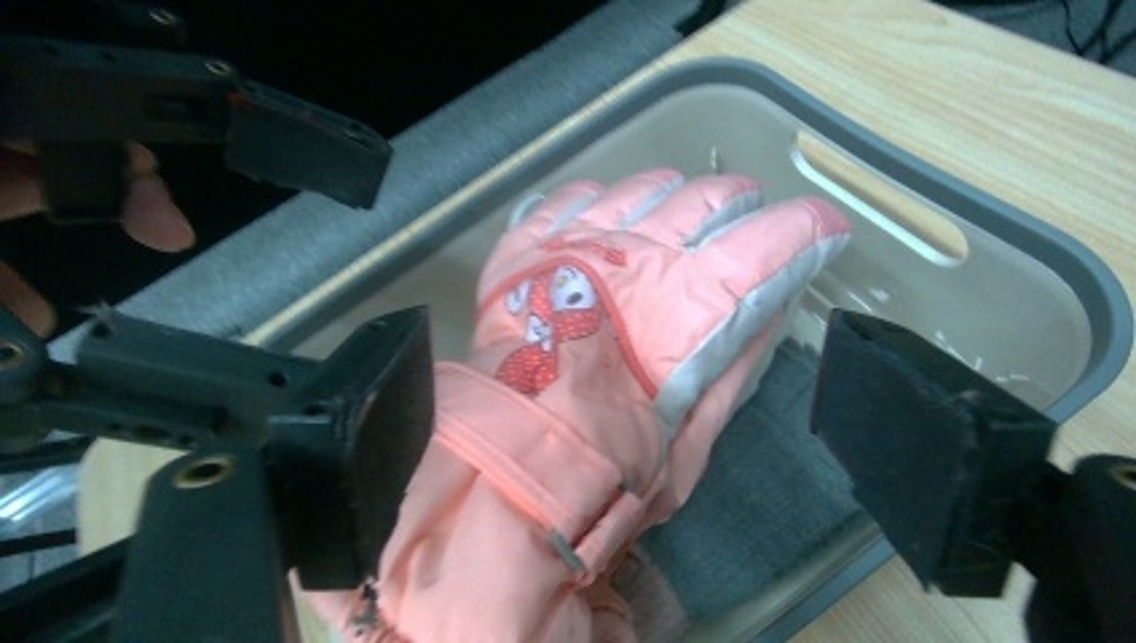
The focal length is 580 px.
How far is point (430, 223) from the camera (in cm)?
24.8
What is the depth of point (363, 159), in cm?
16.3
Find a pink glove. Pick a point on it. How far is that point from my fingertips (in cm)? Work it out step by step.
Where the fingertips would meet: at (613, 354), depth ≈ 11.2 cm
Pink glove: at (644, 277), depth ≈ 17.5 cm
Forward = object depth - fingertip depth = 17.5 - 11.2 = 6.3 cm
Right of the fingertips ≈ 1.4 cm
Down from the fingertips ≈ -2.0 cm
Distance = √(forward² + right² + down²) = √(6.3² + 1.4² + (-2.0)²) = 6.8 cm
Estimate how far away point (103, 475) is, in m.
0.347
